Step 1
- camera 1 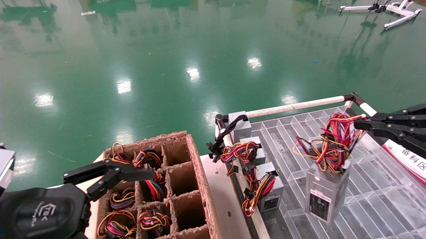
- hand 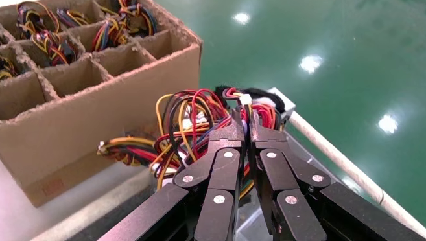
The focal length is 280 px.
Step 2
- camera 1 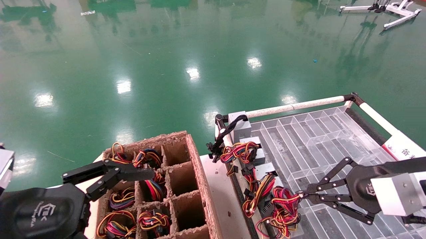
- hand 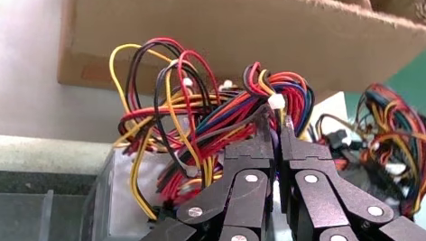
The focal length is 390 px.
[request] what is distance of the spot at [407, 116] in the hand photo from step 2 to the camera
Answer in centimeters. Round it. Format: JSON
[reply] {"value_cm": 33}
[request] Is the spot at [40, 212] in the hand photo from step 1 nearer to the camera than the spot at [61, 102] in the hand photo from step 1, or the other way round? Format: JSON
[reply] {"value": "spot at [61, 102] in the hand photo from step 1"}
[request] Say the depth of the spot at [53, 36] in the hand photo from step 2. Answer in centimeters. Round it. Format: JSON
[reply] {"value_cm": 54}
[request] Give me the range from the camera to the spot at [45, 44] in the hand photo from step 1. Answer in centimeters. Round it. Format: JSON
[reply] {"value_cm": 48}
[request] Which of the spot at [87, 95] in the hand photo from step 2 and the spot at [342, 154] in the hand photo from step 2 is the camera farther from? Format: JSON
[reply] {"value": "spot at [87, 95] in the hand photo from step 2"}
